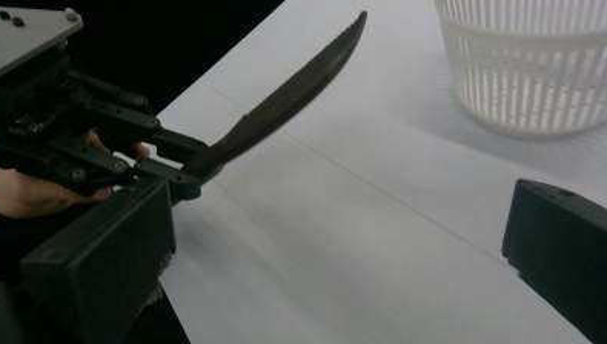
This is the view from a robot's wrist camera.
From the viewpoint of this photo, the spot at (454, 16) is 27.7 centimetres away.
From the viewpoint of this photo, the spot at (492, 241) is 22.4 centimetres away.
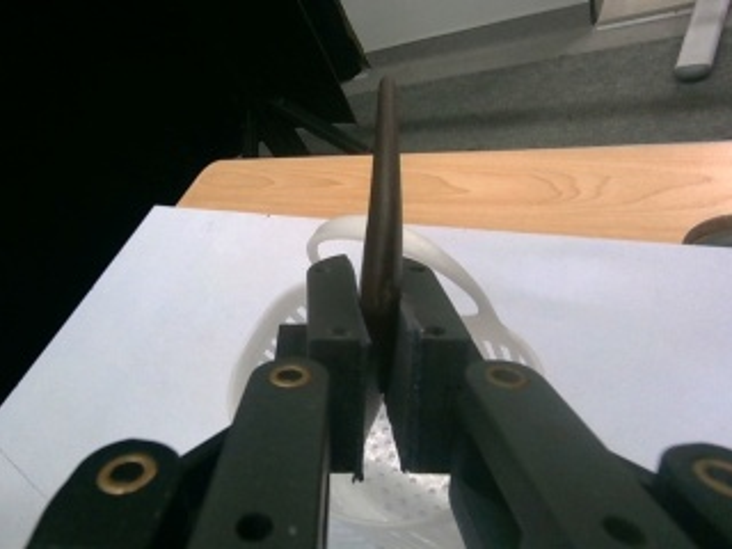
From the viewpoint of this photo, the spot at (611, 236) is 32.9 centimetres away.
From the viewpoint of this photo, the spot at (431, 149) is 145.3 centimetres away.
